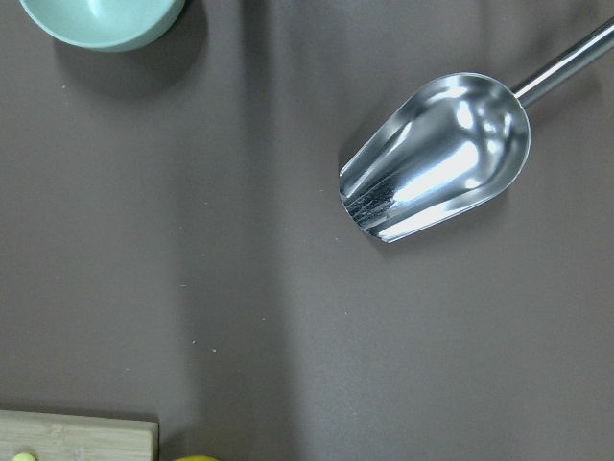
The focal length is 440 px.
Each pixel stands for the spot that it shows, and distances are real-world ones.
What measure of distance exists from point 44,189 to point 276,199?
20.5 centimetres

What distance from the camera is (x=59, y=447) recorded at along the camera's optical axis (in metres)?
0.38

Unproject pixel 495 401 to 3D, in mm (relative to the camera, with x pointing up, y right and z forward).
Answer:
(-145, 157, 372)

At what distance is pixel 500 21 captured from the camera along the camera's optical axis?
36.0 centimetres

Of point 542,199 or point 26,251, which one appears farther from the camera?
point 26,251

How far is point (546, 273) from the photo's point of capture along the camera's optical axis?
1.197 ft

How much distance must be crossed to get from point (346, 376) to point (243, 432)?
0.340 ft

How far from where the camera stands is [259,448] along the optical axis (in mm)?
386

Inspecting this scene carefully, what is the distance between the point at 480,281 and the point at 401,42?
0.682 feet

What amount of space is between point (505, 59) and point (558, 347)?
0.24 meters

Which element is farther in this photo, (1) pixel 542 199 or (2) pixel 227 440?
(2) pixel 227 440

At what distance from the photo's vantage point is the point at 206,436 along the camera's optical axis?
1.273ft

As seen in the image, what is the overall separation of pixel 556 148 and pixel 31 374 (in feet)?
1.61

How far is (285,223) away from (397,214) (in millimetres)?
94

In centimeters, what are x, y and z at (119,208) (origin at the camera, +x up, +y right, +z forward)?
(1.7, -16.4, 38.4)

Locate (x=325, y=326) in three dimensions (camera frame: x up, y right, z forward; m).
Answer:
(-0.083, 0.015, 0.378)

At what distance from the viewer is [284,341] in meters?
0.38

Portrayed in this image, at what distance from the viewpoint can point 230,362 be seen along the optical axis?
1.260 ft

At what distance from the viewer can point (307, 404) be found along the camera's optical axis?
382mm

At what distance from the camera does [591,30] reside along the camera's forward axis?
1.166ft

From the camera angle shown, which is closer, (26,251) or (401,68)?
(401,68)
